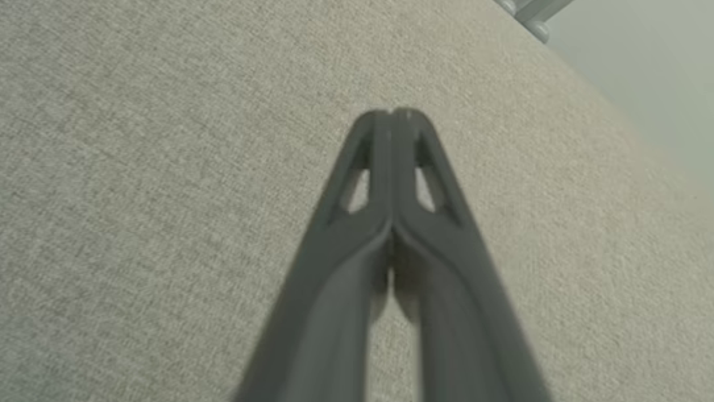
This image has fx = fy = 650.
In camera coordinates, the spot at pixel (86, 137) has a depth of 0.186 m.
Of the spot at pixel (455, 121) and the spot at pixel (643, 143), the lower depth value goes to the spot at pixel (455, 121).
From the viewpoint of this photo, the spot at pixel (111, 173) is 0.187 m away.
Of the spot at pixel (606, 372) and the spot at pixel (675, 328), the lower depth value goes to the spot at pixel (606, 372).
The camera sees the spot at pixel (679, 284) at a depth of 0.377 m.
